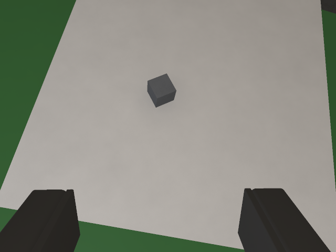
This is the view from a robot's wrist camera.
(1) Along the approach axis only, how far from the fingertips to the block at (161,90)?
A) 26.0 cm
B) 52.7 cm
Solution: A
